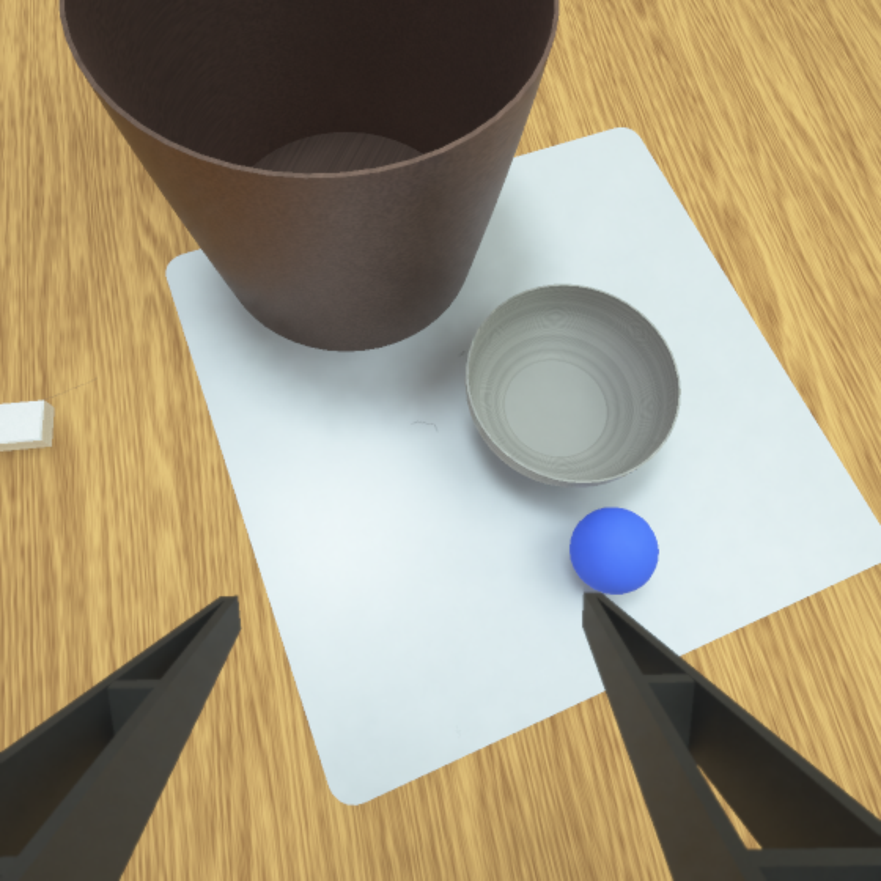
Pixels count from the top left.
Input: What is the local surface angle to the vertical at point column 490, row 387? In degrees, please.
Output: 51 deg
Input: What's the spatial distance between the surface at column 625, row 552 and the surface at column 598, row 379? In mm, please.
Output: 104 millimeters
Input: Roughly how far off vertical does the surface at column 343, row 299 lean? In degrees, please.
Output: 6 deg
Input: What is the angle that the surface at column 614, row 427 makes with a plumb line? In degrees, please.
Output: 57 deg
